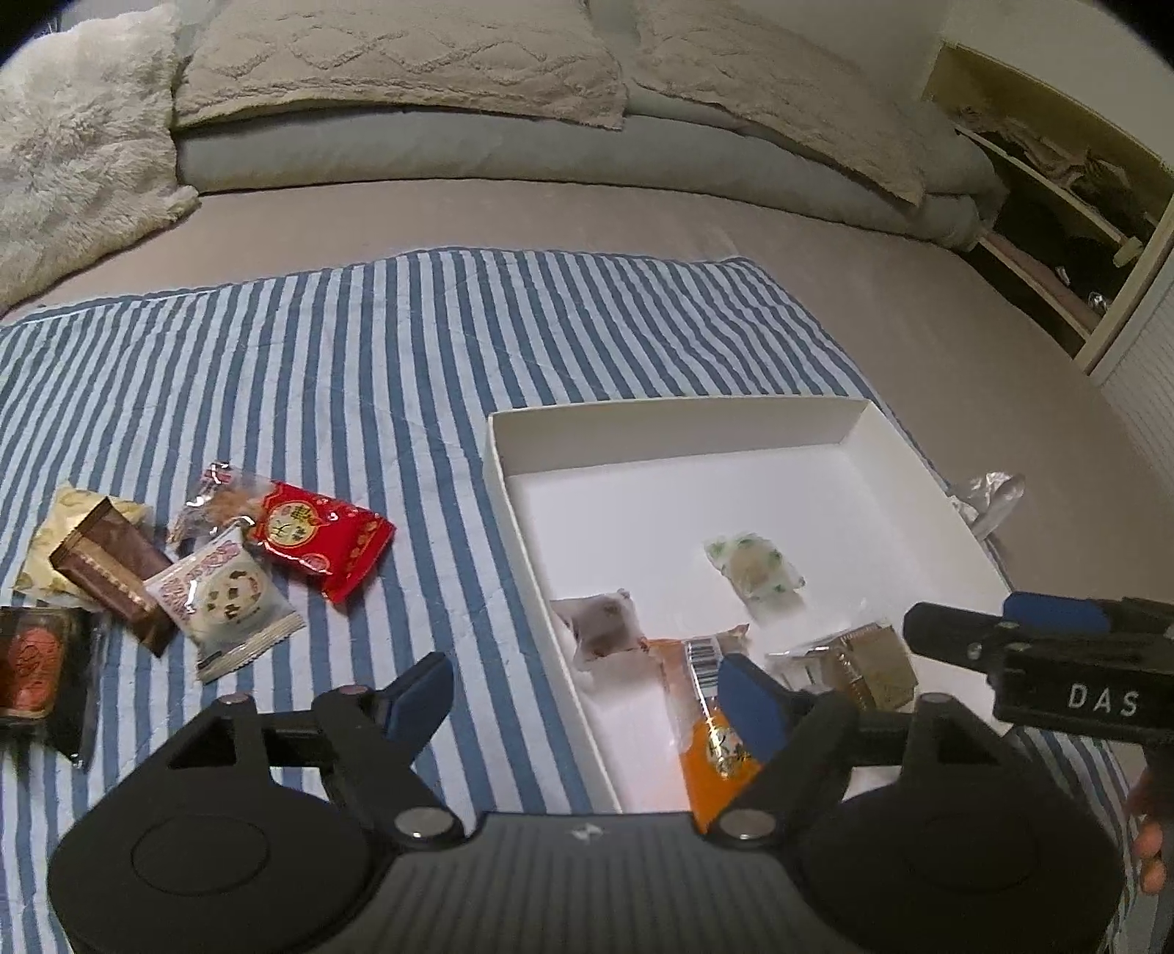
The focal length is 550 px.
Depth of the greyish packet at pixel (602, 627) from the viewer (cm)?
It's about 25.8 centimeters away.
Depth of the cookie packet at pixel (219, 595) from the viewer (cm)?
It's about 22.8 centimeters away.
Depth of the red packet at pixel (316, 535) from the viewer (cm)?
It's about 26.8 centimeters away.
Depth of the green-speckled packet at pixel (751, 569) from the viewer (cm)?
It's about 30.7 centimeters away.
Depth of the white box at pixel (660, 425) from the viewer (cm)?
It's about 35.4 centimeters away.
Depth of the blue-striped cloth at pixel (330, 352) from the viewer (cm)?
It's about 38.1 centimeters away.
